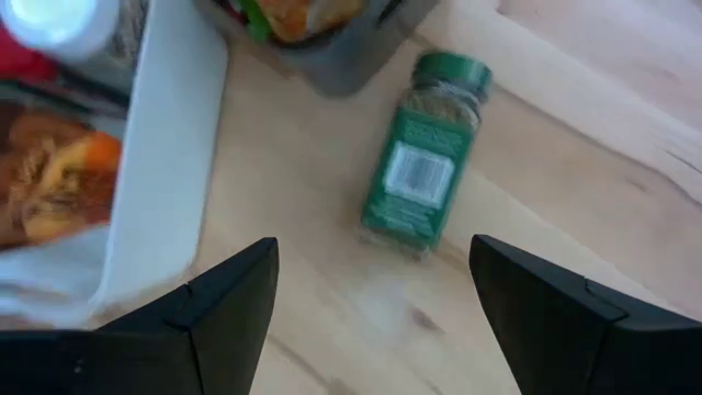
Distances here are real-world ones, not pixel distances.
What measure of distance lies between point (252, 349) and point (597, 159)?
0.697ft

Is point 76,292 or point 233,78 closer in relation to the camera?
point 76,292

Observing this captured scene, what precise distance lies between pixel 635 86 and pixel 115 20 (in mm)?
270

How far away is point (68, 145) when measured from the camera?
0.158 m

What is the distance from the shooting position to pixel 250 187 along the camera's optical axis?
0.791 ft

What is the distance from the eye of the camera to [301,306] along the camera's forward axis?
22.9cm

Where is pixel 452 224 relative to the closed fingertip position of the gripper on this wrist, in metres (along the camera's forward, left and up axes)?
(0.107, -0.052, 0.001)

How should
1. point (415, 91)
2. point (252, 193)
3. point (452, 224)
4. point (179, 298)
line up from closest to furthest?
point (179, 298) < point (415, 91) < point (452, 224) < point (252, 193)

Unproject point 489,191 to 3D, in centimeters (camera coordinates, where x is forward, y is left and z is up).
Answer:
(21.4, -8.4, 0.2)

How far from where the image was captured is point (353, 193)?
0.749ft

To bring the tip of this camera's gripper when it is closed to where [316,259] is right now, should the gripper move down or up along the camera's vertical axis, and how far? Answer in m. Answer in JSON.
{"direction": "down", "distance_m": 0.023}

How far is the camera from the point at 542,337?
75 mm

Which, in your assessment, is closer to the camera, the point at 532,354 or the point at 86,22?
the point at 532,354

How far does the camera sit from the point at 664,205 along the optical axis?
19.7 cm

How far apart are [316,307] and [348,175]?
8.7cm

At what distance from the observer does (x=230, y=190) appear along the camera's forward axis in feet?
0.798

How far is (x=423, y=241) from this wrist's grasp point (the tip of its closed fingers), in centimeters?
7.4

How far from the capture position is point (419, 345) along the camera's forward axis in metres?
0.214

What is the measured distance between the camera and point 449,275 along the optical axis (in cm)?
21.4

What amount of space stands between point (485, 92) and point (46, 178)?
0.696 feet

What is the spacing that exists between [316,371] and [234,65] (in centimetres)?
21.2

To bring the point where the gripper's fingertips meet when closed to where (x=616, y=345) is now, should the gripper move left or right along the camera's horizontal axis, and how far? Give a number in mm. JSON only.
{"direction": "right", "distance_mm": 32}

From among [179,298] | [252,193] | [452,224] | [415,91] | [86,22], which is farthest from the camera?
[252,193]

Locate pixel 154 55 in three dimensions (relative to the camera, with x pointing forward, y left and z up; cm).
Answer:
(17.2, 9.4, 6.8)

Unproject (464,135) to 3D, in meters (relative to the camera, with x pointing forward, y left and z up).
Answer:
(0.178, -0.058, 0.030)

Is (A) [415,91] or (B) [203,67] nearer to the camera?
(A) [415,91]

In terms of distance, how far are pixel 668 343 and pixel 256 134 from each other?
230 millimetres
